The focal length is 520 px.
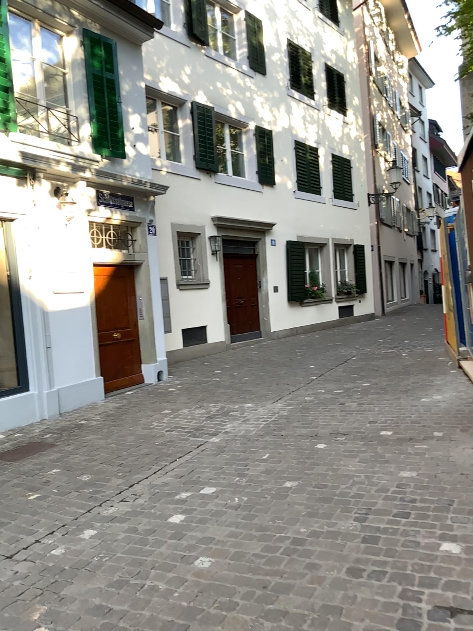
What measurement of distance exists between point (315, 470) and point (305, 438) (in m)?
0.79

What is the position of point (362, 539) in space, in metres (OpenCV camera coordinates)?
(0.65, 1.18, 2.69)

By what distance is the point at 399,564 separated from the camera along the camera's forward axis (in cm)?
242

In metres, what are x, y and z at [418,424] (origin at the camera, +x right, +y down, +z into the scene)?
(1.61, 1.01, 4.61)

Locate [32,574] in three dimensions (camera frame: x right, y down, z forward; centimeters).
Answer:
(-104, 136, 269)

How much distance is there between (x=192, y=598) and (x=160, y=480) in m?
1.62

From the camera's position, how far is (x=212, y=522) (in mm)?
3090

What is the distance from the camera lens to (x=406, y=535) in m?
2.68

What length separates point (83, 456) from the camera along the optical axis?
4.70 meters

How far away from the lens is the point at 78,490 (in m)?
3.85

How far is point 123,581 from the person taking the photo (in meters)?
2.52

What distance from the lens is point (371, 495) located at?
10.6 feet

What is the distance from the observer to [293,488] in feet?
11.4

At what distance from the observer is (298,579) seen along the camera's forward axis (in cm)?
239
